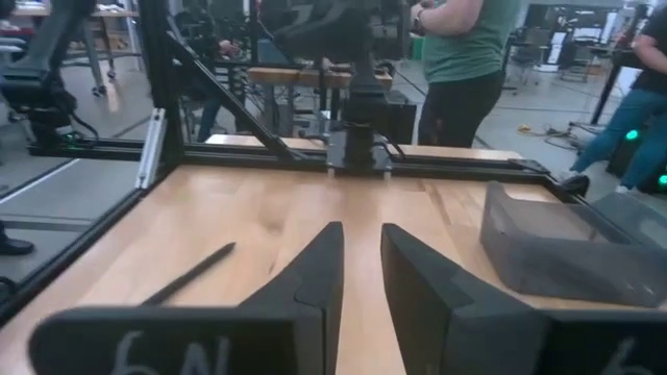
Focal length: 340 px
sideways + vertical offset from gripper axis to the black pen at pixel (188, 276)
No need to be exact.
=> left 175 mm, down 172 mm
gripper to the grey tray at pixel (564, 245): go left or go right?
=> right
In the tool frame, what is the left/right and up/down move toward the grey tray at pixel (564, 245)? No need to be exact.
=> right 229 mm, down 125 mm
